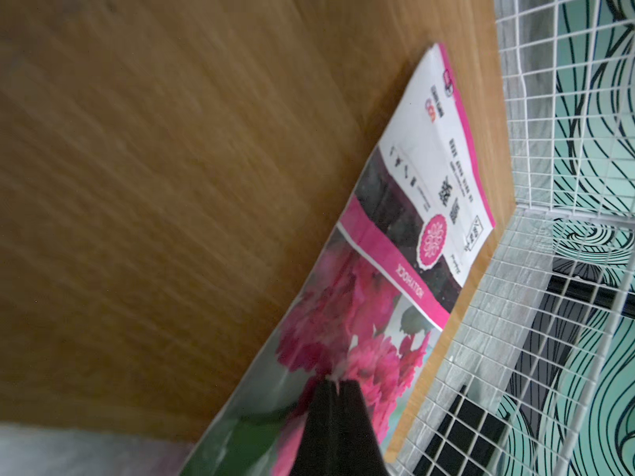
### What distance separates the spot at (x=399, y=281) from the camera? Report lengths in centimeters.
About 11.4 centimeters.

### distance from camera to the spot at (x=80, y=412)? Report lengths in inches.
The spot at (x=80, y=412) sits about 2.4 inches away.

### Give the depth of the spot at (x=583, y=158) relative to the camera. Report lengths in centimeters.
It's 28.7 centimeters away.

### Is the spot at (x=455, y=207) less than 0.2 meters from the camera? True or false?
true

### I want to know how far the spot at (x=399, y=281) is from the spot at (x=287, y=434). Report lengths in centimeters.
I'd say 6.9 centimeters.

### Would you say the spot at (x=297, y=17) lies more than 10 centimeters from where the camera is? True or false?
false

